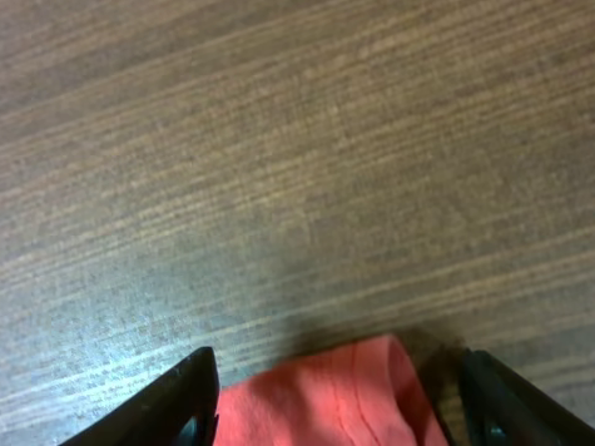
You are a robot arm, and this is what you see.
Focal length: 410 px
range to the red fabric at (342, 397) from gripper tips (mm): 13
